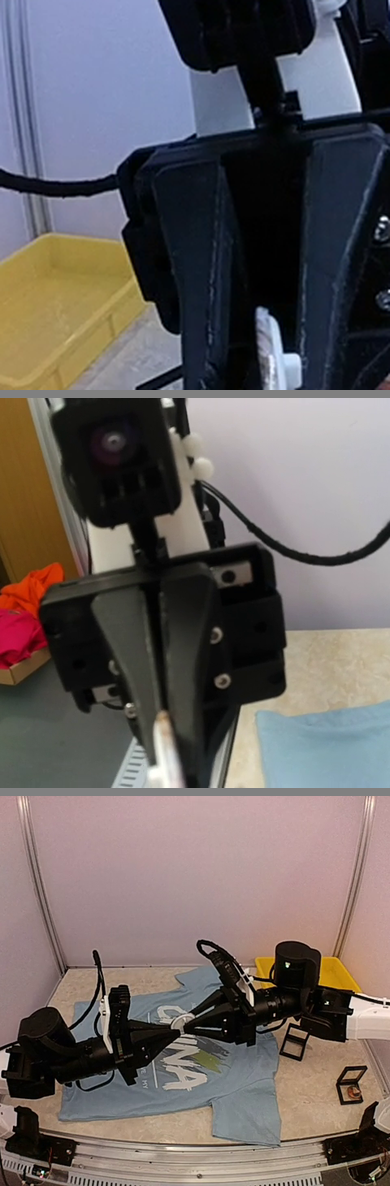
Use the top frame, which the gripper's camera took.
I'd like to know which is nearer the camera: point column 101, row 104 or point column 318, row 293.
A. point column 101, row 104
B. point column 318, row 293
=> B
How far is the yellow tray @ column 19, row 328 away from point column 175, row 345?
A. 475 millimetres
B. 57 millimetres
C. 115 millimetres
D. 234 millimetres
=> D
How far is point column 323, row 216 from me, looking through this camera?
A. 27 millimetres
B. 125 millimetres
C. 58 millimetres
D. 267 millimetres
=> B
Estimate, in the real 3D scene, the distance from point column 114, row 19 to point column 323, row 216.
A. 2997 millimetres
B. 760 millimetres
C. 5950 millimetres
D. 1509 millimetres
=> B
